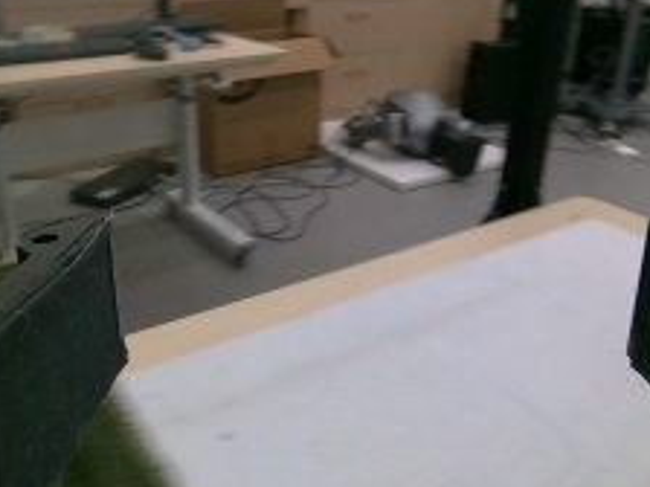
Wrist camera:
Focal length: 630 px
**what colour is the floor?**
Grey

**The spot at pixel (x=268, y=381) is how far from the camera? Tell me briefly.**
I'd estimate 1.5 feet.

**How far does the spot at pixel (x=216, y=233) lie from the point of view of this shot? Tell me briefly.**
Roughly 6.5 feet.

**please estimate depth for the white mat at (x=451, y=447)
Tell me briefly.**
1.3 feet.

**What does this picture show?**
A blurry view of a lab-like room from a gripper camera, with a light wood-edged table in front and more furniture and equipment behind it.

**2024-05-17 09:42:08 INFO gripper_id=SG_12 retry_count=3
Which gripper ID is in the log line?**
The gripper ID is SG_12.

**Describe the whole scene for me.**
A table with a white covering and pale wood edge fills the foreground, with dark gripper parts at the left and right edges. Behind it, cables, a cardboard box and a grey and black piece of equipment on a white slab sit on a grey floor. Another desk with items on it stands at the upper left, in front of pale wood cabinets.

